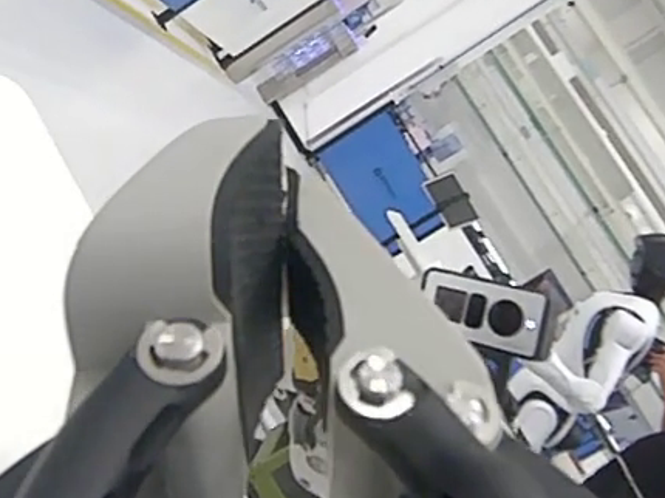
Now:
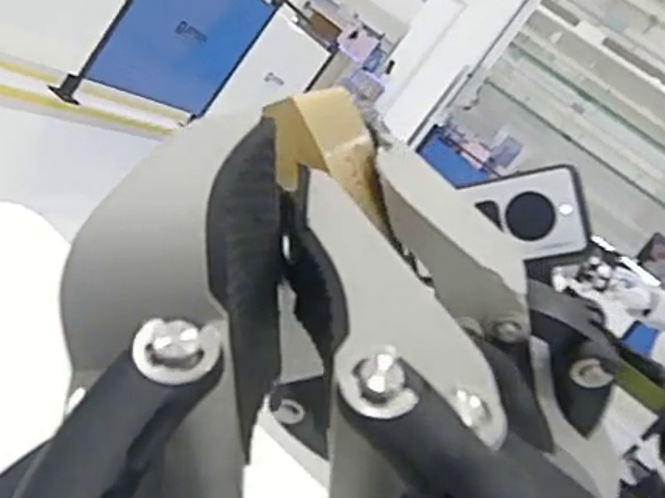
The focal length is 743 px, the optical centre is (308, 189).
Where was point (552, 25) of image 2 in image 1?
[532, 46]
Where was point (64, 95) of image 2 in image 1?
out of view
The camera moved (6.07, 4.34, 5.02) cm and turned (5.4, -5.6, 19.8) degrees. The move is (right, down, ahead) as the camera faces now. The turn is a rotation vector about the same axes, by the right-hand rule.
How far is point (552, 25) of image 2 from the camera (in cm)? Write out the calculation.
In image 1: (532, 46)
Lens distortion: small
Without the rotation = (532, 46) rotated by (-5.4, 5.6, -19.8) degrees = (556, 33)
Parallax in y = 33 − 25 = 8 px, too small to triangulate
Depth ≈ 677.9 cm
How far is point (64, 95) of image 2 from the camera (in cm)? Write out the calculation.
In image 1: out of view, so can't triangulate
Depth ≈ 370.9 cm
